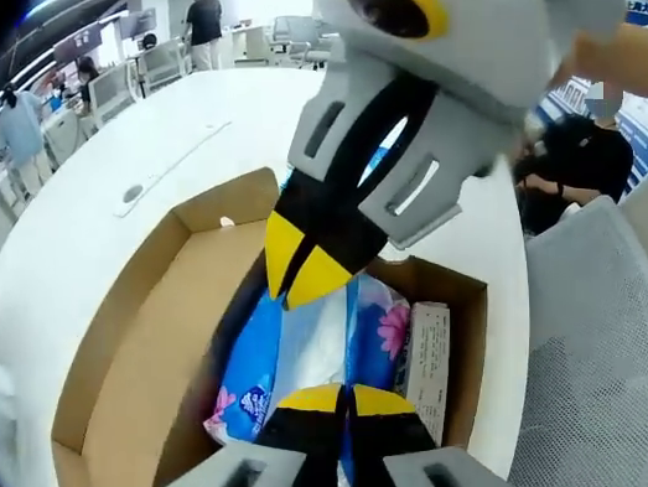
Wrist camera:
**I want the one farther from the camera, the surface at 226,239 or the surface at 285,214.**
The surface at 226,239

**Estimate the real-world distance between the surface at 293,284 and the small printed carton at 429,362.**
Roughly 102mm

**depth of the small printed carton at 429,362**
Roughly 146mm

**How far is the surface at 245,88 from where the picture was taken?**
Roughly 620mm

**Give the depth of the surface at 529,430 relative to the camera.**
Roughly 162mm

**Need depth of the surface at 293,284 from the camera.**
Roughly 123mm

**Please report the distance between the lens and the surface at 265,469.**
Roughly 45mm

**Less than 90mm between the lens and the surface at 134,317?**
Nope

